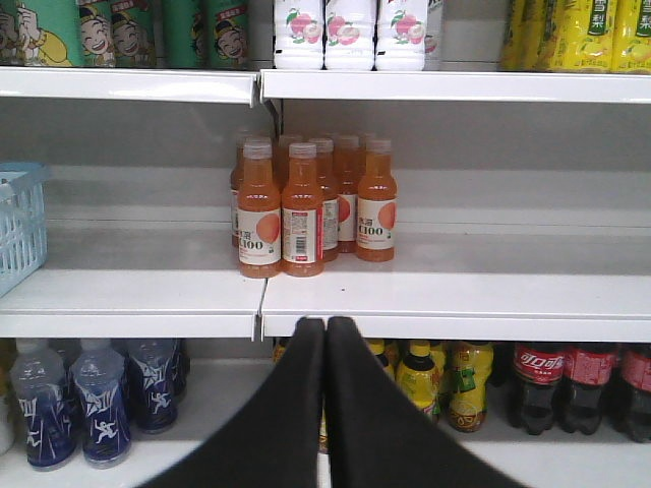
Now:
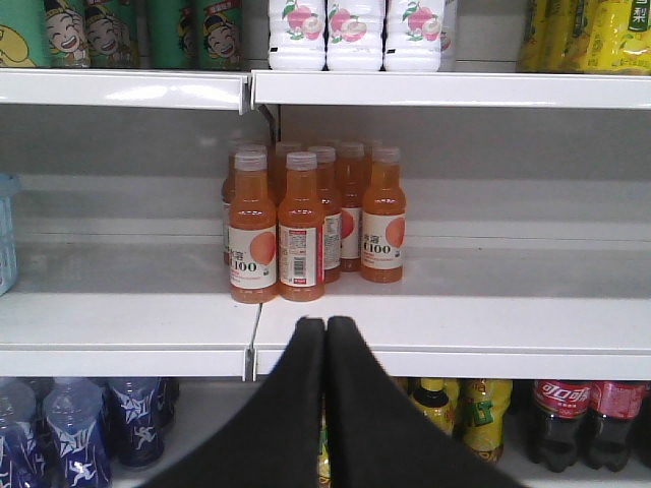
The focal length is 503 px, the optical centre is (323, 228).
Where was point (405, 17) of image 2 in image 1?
[393, 23]
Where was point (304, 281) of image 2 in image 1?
[305, 258]
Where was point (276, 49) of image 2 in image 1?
[280, 51]
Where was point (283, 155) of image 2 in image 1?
[285, 145]
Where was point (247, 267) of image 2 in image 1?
[254, 246]
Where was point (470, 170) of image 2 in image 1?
[456, 161]
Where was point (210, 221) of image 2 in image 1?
[219, 208]
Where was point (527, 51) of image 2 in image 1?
[506, 52]
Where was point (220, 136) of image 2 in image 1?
[228, 130]
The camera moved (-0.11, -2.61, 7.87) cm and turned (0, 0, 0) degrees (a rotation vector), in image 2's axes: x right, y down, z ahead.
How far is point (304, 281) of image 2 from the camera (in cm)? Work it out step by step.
Match in image 1: (305, 258)
Lens distortion: small
Without the rotation = (305, 258) rotated by (0, 0, 0) degrees = (305, 258)
Parallax in y = 258 − 281 = -23 px
Pixels from centre = 258 − 228 = 30 px
Depth = (focal length × move down − pixels from centre × move ahead) / parallax = (503 × (-2.61) − 30 × 7.87) / (-23) = (-1312.83 − 236.1) / (-23) = -1548.93 / (-23) = 67.3 cm
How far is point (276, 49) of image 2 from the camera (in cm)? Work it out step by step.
Match in image 1: (280, 51)
Lens distortion: small
Without the rotation = (280, 51) rotated by (0, 0, 0) degrees = (280, 51)
Parallax in x = 280 − 276 = 4 px, too small to triangulate
Depth ≈ 54.7 cm
